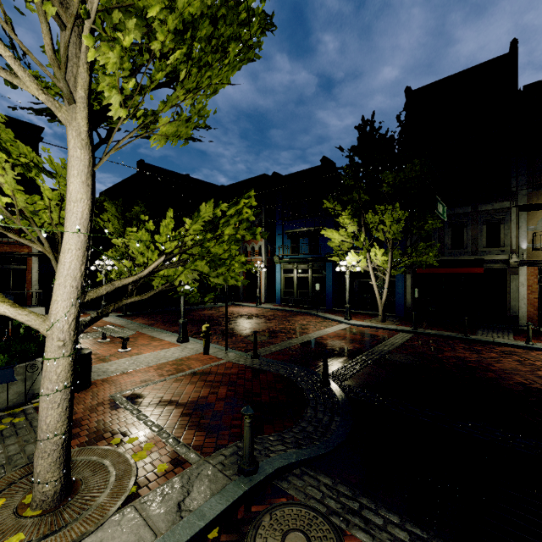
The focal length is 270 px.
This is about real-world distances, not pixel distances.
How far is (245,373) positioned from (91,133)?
6.32 meters

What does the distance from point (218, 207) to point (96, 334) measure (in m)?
11.7

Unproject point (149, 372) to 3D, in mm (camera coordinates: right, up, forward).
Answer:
(-3342, -2783, 7453)

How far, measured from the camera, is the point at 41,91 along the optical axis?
2.64 metres

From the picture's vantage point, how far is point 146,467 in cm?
381

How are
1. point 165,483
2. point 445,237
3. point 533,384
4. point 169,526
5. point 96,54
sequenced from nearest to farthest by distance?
point 96,54 → point 169,526 → point 165,483 → point 533,384 → point 445,237

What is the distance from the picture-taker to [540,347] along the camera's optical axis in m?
9.99

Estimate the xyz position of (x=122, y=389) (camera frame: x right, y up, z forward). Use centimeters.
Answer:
(-349, -278, 637)

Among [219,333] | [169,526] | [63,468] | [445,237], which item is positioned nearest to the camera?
[169,526]

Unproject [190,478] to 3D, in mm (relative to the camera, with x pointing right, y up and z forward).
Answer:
(-1071, -2743, 3590)

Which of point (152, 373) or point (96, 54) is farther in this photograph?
point (152, 373)

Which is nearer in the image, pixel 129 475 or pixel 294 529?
pixel 294 529

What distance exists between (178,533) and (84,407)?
12.8 feet

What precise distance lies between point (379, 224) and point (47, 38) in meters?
14.2

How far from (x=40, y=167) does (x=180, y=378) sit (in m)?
5.42

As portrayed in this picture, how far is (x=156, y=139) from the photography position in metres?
3.53

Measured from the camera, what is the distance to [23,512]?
305 cm

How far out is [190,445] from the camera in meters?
4.32

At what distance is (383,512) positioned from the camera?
3234mm

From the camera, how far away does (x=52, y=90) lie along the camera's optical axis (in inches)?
140

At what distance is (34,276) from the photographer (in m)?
18.1

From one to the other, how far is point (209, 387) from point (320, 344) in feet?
18.4

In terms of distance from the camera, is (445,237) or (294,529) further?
(445,237)
